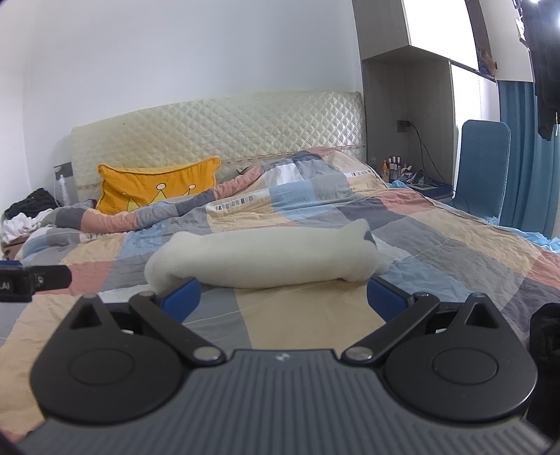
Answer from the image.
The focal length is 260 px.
How far off is the spot at (168,154) from whoever took this picture?
A) 1.26 metres
B) 2.64 metres
C) 1.83 metres
Answer: A)
Where along the depth axis is the spot at (194,132), counting from the camera?
A) 5.16 metres
B) 1.27 metres
C) 2.56 metres
Answer: B)
How far from the camera would you say the spot at (306,80) is?
A) 0.68 metres
B) 1.44 metres
C) 0.32 metres
D) 0.15 metres
Answer: B)
whether the spot at (256,69) is farther from the viewer than the spot at (406,30)
A) Yes
B) No
Answer: A)
Depth estimate for the spot at (129,21), please.
A) 1.05 metres
B) 0.52 metres
Answer: A)
Quick one: depth of the spot at (184,65)?
A) 0.16 metres
B) 0.63 metres
C) 1.24 metres
D) 0.32 metres
Answer: C)
If you measured straight from the spot at (194,132) to the spot at (256,69) with a ruler, what would you get?
A) 1.14 metres
B) 2.42 metres
C) 0.53 metres
Answer: C)
